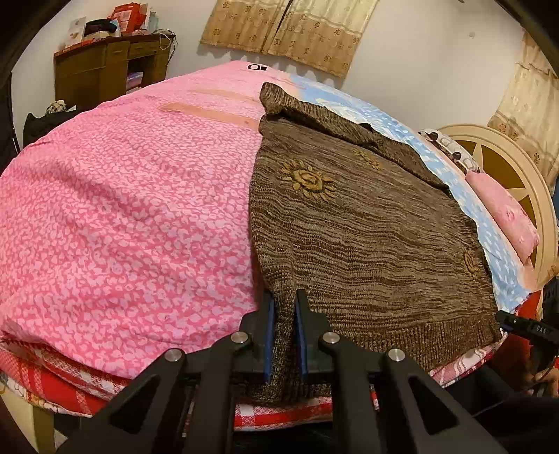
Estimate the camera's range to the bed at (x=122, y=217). Approx. 10.6 cm.
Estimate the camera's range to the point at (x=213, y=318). Approx. 10.4 cm.
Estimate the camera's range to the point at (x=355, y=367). Approx. 6.0 cm.
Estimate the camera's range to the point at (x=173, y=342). Approx. 8.9 cm.
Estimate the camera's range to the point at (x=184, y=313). Approx. 10.0 cm.
